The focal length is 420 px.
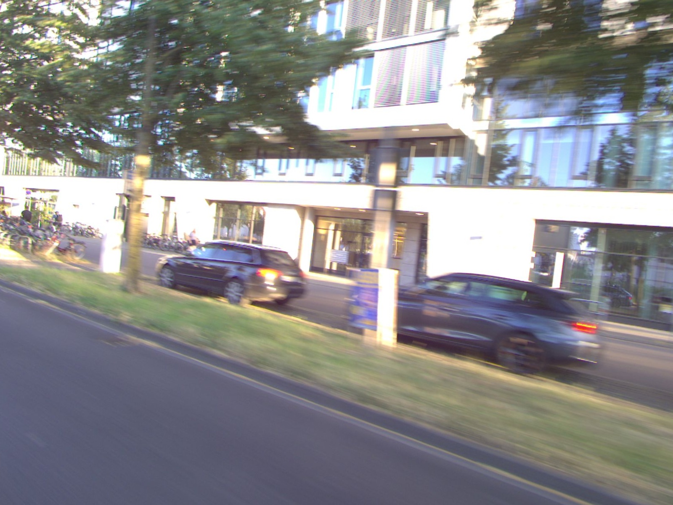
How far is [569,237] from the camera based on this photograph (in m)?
15.9

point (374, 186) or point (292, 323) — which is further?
point (292, 323)

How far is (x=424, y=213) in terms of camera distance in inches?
782

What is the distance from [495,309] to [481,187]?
12549mm

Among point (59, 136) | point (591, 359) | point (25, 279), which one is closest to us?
point (591, 359)

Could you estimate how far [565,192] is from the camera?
15.9 meters

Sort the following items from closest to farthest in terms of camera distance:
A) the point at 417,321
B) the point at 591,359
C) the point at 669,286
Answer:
the point at 591,359 → the point at 417,321 → the point at 669,286

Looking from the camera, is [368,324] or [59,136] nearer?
[368,324]

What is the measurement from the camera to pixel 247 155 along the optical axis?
944 cm

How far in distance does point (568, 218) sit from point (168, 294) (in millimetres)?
14435

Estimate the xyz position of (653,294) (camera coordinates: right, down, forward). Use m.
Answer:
(11.43, 1.46, 14.35)

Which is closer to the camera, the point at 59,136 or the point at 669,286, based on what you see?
the point at 669,286

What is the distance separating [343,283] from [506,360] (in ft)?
42.7

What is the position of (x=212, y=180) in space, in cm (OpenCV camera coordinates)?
(-819, -457, 2821)

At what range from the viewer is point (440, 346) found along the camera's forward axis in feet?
25.7

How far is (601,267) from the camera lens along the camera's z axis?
15323 mm

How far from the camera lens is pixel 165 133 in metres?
10.2

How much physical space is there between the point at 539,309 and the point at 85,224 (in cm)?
3788

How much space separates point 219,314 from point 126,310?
143cm

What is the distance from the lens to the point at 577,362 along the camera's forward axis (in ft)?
19.4

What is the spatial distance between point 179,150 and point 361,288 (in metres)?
8.27

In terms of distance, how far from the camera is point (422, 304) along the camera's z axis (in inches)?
286

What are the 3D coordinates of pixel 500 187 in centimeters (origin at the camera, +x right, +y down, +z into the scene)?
(706, -266, 1752)
